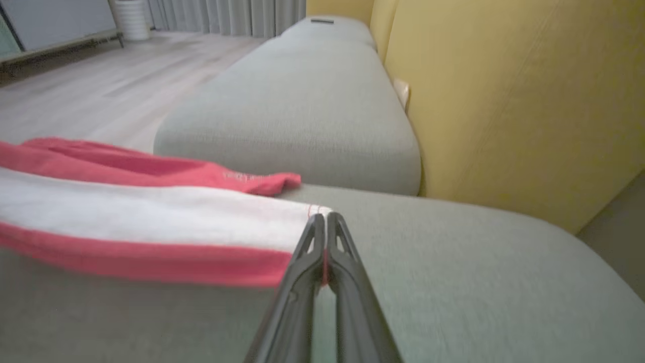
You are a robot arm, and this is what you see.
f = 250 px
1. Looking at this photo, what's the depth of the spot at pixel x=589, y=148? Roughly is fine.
Roughly 0.35 metres.
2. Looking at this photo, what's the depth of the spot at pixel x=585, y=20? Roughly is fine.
Roughly 0.26 metres.
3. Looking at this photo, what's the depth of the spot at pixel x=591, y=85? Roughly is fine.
Roughly 0.30 metres.
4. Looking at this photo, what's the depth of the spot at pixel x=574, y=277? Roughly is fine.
Roughly 0.24 metres.
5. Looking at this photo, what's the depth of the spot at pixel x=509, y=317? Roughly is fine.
Roughly 0.19 metres.
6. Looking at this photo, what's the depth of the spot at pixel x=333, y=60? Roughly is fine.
Roughly 0.84 metres.
